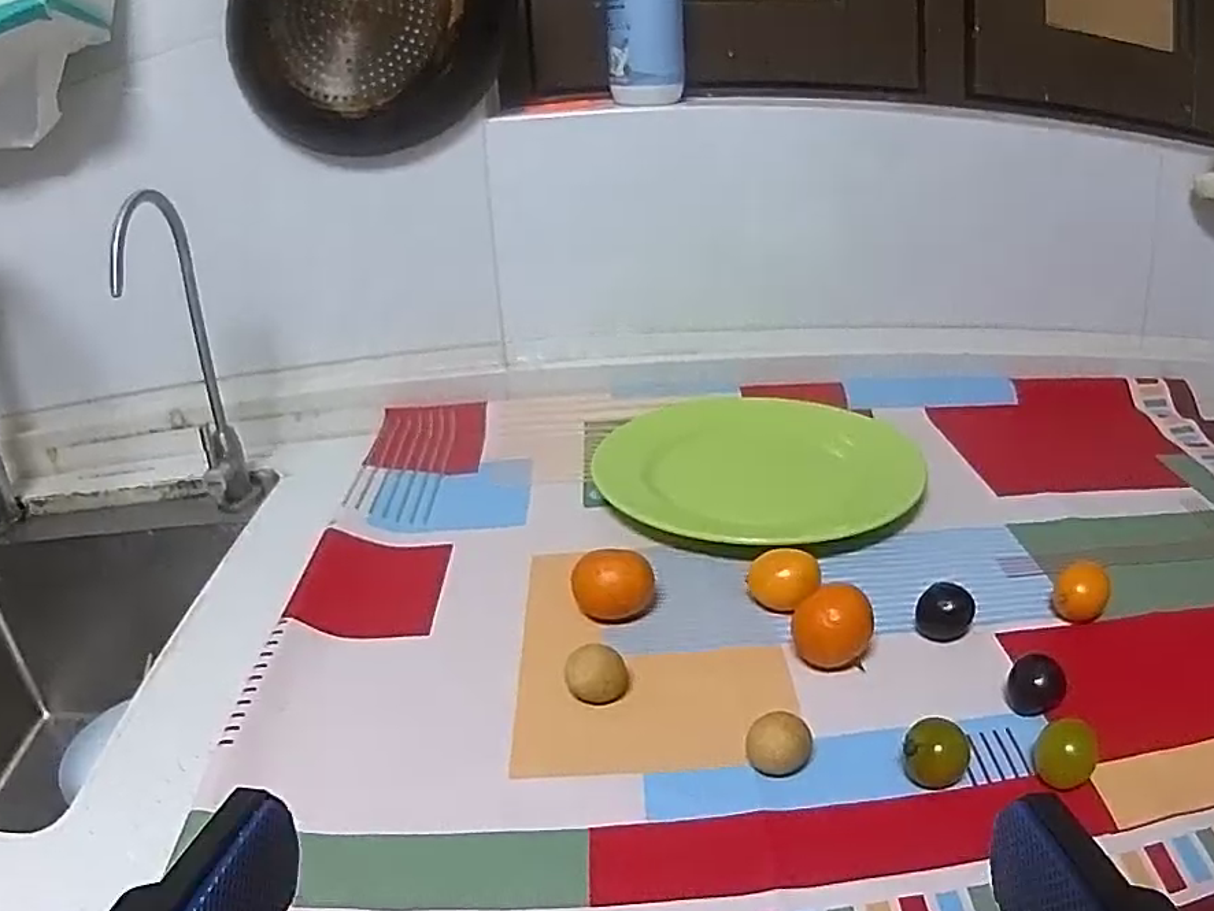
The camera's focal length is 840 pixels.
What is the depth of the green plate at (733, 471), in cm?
54.4
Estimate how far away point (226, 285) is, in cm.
62.0
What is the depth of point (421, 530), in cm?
52.4
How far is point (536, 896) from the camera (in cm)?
28.5
